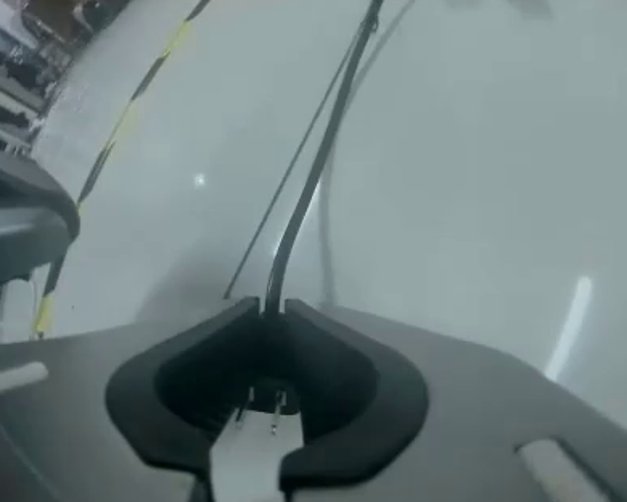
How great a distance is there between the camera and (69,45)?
147.8 cm

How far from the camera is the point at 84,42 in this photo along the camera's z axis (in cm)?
151.4

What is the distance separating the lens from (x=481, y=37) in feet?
0.37

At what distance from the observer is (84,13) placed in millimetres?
1084

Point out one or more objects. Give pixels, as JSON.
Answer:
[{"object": "cable", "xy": [341, 98]}]
